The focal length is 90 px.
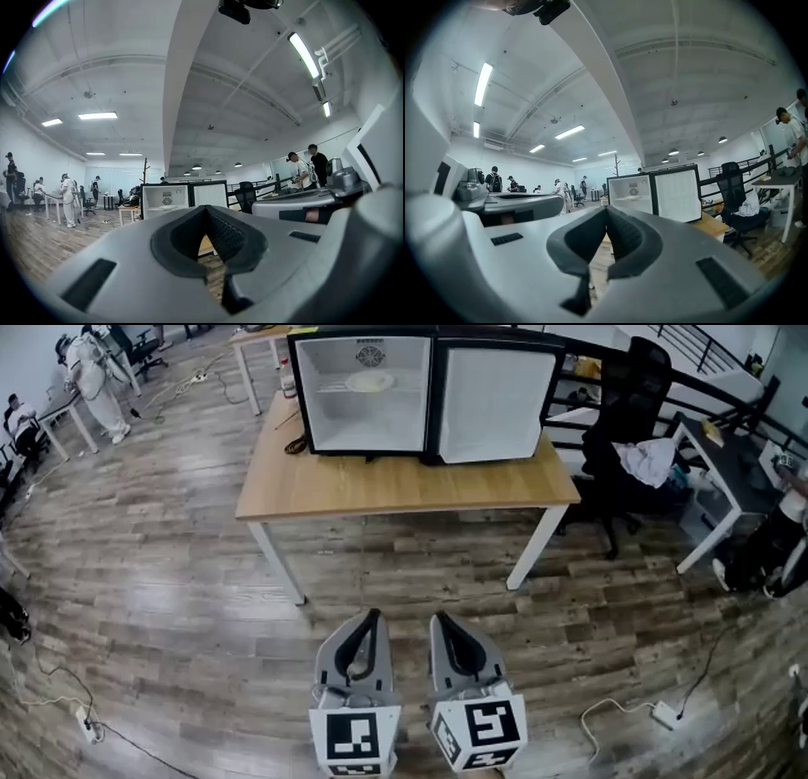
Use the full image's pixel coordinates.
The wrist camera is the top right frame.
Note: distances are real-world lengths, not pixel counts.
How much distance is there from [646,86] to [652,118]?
160.9 cm

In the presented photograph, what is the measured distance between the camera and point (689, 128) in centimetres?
399.6

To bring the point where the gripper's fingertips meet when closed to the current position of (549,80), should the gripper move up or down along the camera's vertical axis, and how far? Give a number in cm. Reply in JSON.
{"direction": "up", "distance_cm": 182.9}

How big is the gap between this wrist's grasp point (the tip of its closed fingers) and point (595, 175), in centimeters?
590.9

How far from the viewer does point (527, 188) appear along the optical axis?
421.4 centimetres

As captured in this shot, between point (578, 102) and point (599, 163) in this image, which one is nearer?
point (578, 102)

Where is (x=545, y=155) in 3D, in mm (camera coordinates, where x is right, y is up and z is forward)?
(-3684, 278, 5187)

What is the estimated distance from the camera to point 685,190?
57.2 centimetres

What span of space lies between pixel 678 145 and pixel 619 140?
13.452 feet

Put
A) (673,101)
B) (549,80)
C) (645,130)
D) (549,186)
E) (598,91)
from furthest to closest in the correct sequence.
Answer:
(549,186)
(645,130)
(598,91)
(673,101)
(549,80)

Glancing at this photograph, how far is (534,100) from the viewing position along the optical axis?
1.93 m

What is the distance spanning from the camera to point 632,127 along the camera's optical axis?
173.6 centimetres

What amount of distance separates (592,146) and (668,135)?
4621mm

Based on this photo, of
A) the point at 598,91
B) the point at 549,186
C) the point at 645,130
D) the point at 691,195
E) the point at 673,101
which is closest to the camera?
the point at 691,195

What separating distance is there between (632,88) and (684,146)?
221.31 inches

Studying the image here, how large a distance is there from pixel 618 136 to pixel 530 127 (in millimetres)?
4272

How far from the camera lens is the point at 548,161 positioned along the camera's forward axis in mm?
5289

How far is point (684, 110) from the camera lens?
9.606ft

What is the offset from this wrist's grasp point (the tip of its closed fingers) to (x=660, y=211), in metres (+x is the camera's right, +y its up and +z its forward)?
(0.406, -0.325, 0.496)

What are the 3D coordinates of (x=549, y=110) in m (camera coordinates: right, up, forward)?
(-1.877, 1.663, 2.681)

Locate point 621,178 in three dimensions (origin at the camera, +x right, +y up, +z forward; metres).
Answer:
(0.136, -0.161, 0.830)

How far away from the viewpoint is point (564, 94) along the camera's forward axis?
7.300 ft

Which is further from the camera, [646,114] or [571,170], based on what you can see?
[571,170]

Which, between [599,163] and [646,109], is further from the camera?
[599,163]

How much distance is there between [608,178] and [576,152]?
19.365ft

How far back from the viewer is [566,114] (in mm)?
3087

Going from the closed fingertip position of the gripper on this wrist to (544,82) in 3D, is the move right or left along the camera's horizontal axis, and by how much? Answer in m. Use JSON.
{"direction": "left", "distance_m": 1.401}
